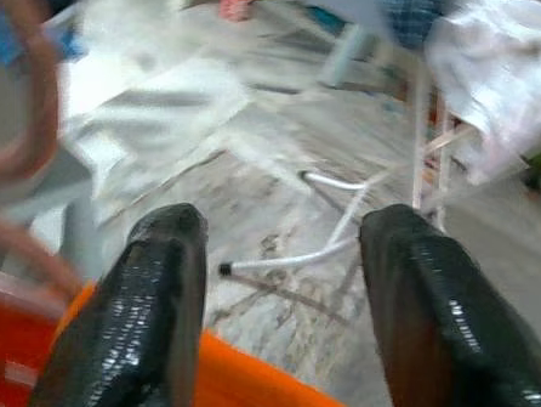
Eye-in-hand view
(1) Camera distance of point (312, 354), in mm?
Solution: Estimated at 1028 mm.
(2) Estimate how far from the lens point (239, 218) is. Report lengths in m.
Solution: Around 1.252 m.
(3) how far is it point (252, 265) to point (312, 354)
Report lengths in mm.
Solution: Roughly 228 mm in a straight line.
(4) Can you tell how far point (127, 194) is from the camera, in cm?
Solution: Its depth is about 119.5 cm.
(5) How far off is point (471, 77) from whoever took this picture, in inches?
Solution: 22.2 in, roughly.
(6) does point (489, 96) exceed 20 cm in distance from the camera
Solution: Yes.
